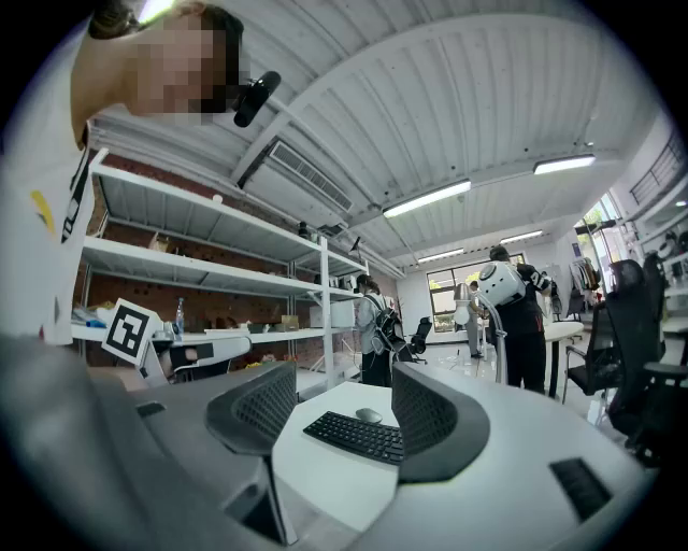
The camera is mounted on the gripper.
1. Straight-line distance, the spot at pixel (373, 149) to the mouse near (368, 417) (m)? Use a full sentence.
The mouse near (368, 417) lies at a distance from the spot at pixel (373, 149) of about 2.23m.
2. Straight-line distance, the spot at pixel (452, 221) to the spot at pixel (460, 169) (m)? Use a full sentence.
The spot at pixel (460, 169) lies at a distance from the spot at pixel (452, 221) of about 1.40m.
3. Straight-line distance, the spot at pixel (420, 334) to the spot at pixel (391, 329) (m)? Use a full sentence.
The spot at pixel (391, 329) lies at a distance from the spot at pixel (420, 334) of about 2.16m.
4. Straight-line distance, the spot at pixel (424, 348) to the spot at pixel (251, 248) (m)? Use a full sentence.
The spot at pixel (251, 248) lies at a distance from the spot at pixel (424, 348) of about 3.42m.
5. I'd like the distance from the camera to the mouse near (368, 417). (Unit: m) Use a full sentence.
The camera sees the mouse near (368, 417) at a depth of 0.44m.
